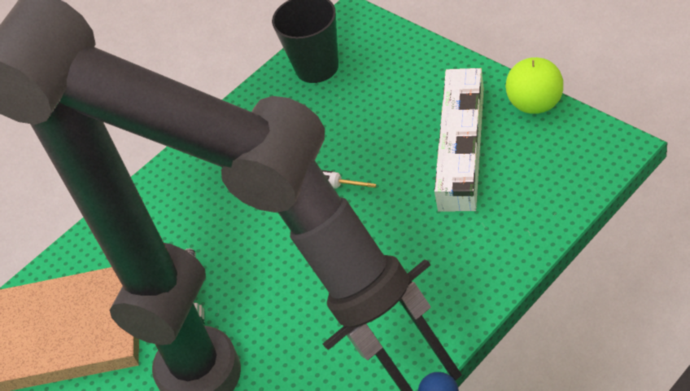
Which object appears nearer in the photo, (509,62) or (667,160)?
(667,160)

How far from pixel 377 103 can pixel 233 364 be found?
0.431 m

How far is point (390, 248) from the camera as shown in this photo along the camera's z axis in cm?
133.3

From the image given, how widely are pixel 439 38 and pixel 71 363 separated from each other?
0.649m

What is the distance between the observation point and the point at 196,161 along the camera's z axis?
1.479 meters

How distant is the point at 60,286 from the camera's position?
4.442 feet

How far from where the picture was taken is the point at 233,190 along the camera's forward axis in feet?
3.335

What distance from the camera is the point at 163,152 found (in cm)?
150.0

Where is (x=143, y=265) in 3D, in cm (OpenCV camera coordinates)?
(-18.8, 6.5, 107.1)

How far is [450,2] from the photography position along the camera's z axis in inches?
107.92

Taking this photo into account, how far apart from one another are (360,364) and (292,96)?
17.12 inches

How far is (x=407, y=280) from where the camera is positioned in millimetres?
1055

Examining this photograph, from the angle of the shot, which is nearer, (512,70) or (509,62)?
(512,70)

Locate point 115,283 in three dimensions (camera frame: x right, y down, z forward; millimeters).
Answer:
(-270, 103, 1343)

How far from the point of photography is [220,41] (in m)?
2.794

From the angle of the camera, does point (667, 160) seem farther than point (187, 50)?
No

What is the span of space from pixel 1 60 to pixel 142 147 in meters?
1.759

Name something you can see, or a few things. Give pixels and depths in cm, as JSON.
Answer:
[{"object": "box", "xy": [460, 141], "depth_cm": 137.1}]
